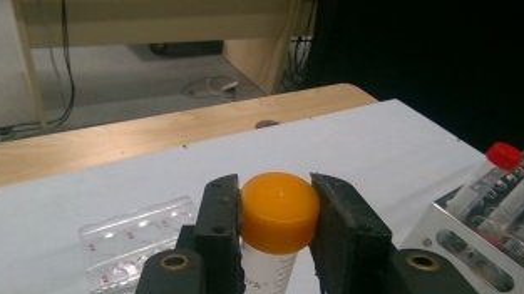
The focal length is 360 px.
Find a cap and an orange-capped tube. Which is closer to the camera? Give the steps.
Cap: pixel (504, 156), depth ~ 25.9 cm
Orange-capped tube: pixel (280, 199), depth ~ 9.3 cm
Depths: 9.3 < 25.9
Answer: orange-capped tube
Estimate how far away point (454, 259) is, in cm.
30.3
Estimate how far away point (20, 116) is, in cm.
159.9
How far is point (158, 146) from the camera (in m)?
0.454
